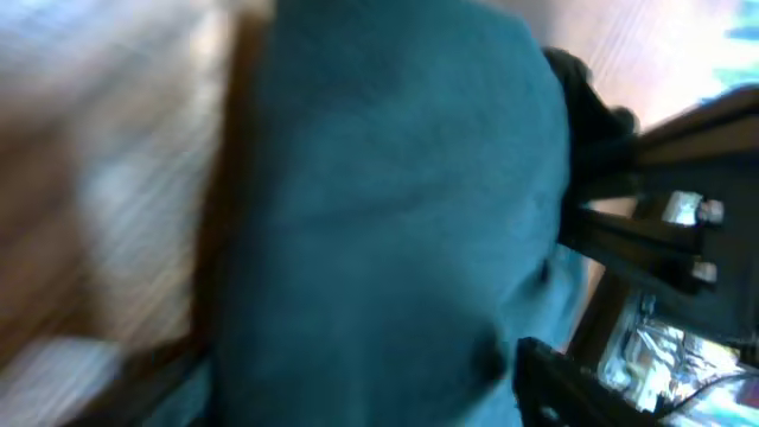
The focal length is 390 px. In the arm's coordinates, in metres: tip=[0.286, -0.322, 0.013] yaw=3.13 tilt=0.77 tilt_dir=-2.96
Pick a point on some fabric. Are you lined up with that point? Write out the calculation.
Fabric: pixel (401, 268)
Spot straight below the gripper: (376, 350)
Error right in the image ≈ 0.008 m
Error up in the image ≈ 0.020 m
Image right, in the arm's axes = (cos(yaw), sin(yaw)) = (cos(3.13), sin(3.13)) = (-1.000, 0.012)
Image up, in the arm's axes = (-sin(yaw), cos(yaw)) = (-0.012, -1.000)
Move = error right · image right + error up · image up = 0.008 · (-1.000, 0.012) + 0.020 · (-0.012, -1.000) = (-0.008, -0.020) m
Target = tip + move = (0.286, -0.322) + (-0.008, -0.020) = (0.278, -0.342) m
Length of the move = √((-0.008)² + (-0.020)²) = 0.022 m
Lined up (within 0.02 m)? 0.022 ≥ 0.02, so no
